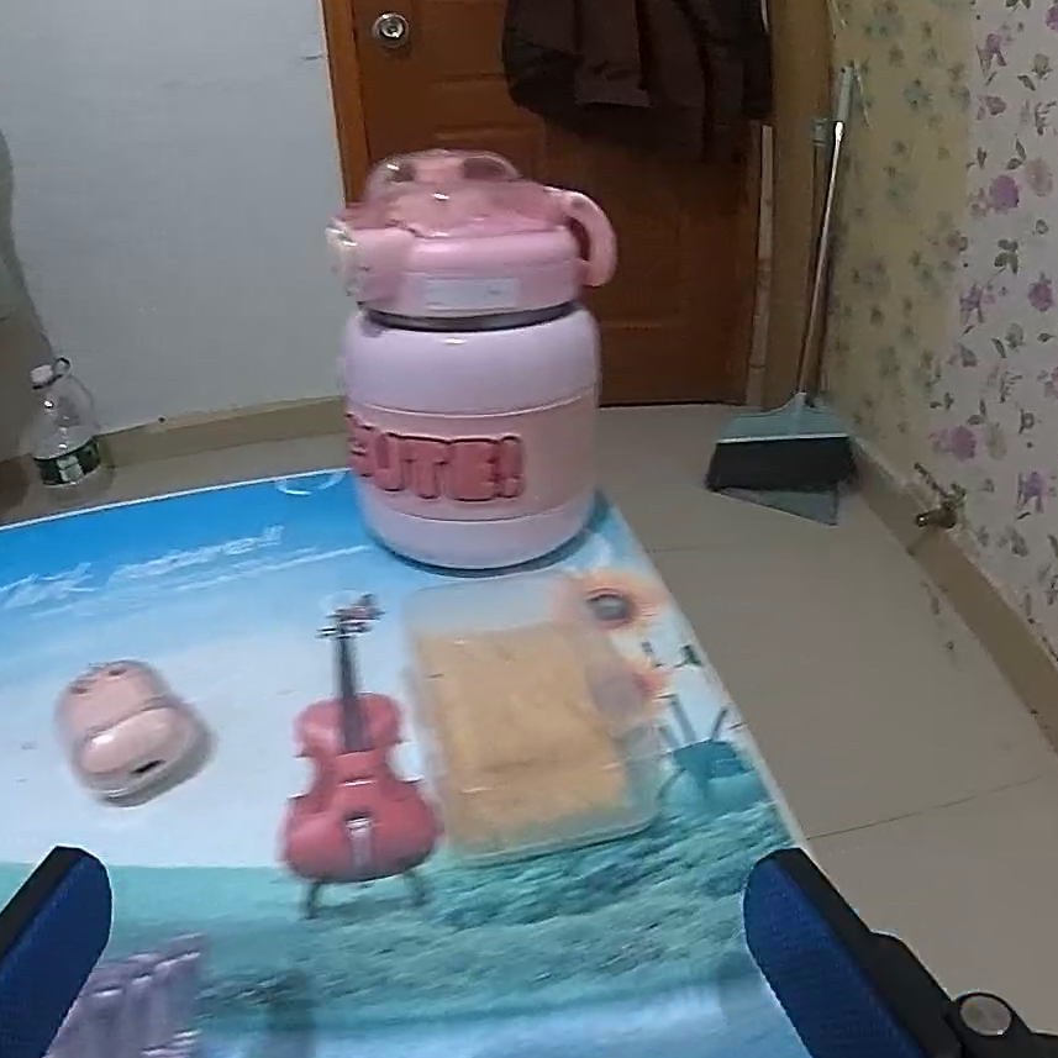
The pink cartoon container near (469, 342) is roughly 9.8cm across.
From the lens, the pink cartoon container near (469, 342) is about 25.2cm away.
